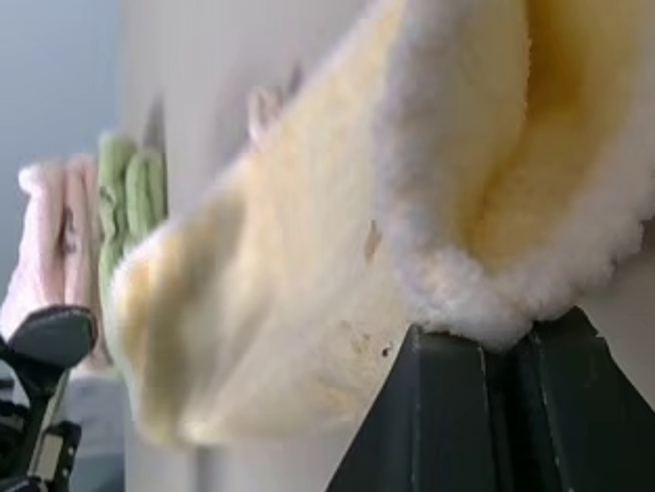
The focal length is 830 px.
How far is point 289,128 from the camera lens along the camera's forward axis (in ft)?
0.852

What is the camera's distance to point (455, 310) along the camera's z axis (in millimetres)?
80

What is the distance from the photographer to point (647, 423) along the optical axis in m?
0.067

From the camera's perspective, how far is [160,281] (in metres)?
0.396

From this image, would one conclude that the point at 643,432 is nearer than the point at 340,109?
Yes

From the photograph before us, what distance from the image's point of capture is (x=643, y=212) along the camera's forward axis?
0.093m

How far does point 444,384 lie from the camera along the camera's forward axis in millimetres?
73

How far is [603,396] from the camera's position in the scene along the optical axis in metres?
0.069

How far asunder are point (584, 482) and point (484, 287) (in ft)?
0.077

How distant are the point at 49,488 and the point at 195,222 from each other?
0.132 m

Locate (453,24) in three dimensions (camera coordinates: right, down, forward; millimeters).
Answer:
(14, -25, 94)

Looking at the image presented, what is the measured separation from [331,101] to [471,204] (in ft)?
0.470

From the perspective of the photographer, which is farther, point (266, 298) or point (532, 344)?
point (266, 298)

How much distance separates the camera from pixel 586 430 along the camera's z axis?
0.217 ft

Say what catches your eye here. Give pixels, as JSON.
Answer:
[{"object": "folded hem", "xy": [584, 63]}]

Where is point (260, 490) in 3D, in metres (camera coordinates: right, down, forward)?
(-0.028, 0.106, 0.361)
